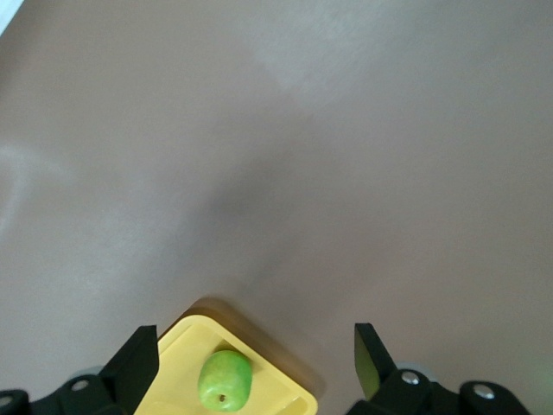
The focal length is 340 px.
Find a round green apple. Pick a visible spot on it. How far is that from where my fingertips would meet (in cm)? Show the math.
Where the fingertips would meet: at (256, 330), depth ≈ 16.4 cm
Round green apple: at (225, 375), depth ≈ 45.8 cm
Ahead = object depth − fingertip depth = 45.8 − 16.4 = 29.4 cm
Right of the fingertips ≈ -6.2 cm
Down from the fingertips ≈ 17.0 cm
Total distance = √(ahead² + right² + down²) = √(29.4² + (-6.2)² + 17.0²) = 34.5 cm
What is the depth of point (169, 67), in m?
0.387
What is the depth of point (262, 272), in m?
0.475
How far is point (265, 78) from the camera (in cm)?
38.9
